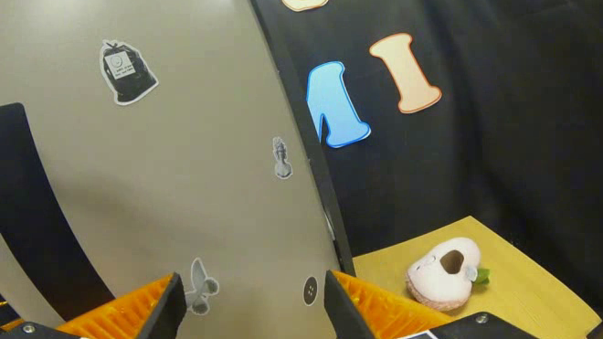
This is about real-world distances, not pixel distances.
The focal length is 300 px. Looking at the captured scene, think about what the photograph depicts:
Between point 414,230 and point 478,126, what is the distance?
1.515 ft

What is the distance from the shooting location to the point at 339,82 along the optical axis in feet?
2.948

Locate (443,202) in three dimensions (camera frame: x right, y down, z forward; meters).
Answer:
(0.491, 0.135, 0.914)

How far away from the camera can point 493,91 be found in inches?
31.68

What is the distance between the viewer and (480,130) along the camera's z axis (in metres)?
0.885

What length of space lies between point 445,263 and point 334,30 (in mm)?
858

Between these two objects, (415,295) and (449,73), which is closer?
(415,295)

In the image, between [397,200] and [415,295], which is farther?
[397,200]

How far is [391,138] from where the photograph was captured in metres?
0.899

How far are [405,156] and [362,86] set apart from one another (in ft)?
0.949

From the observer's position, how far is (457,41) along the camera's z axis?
2.816 feet

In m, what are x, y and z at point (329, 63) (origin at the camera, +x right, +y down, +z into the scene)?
(0.102, -0.388, 0.898)

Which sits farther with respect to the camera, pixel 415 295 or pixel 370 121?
pixel 370 121

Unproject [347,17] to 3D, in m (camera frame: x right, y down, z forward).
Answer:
(0.186, -0.593, 0.893)

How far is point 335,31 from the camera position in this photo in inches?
35.25

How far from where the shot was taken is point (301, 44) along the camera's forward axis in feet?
2.945

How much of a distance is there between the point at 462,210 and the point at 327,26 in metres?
0.867

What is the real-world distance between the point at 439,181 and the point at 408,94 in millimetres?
337

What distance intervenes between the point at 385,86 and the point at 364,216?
474 mm

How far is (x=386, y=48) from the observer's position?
2.923ft

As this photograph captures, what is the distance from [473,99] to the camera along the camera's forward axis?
87.7 cm
